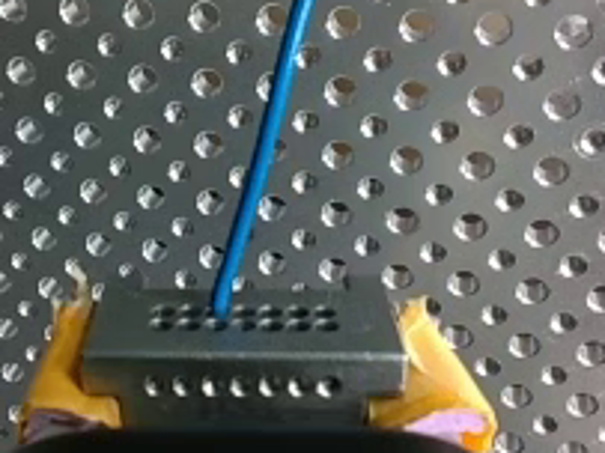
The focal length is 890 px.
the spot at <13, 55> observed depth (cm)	27
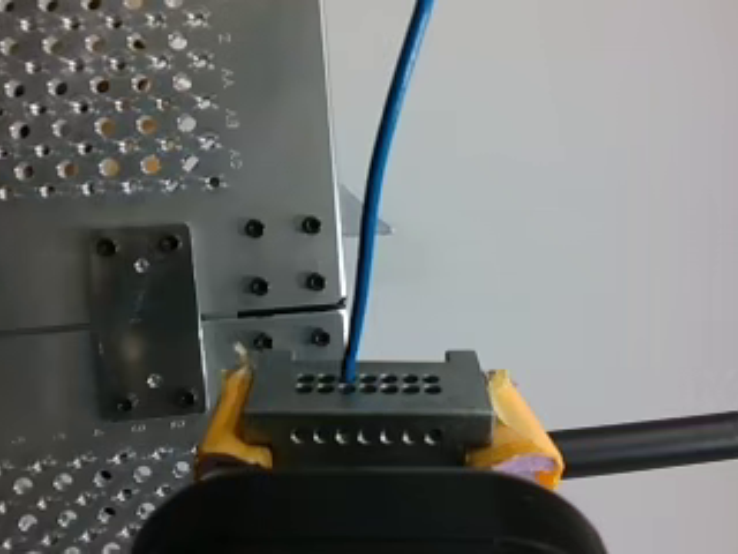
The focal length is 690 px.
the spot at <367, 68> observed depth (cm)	38
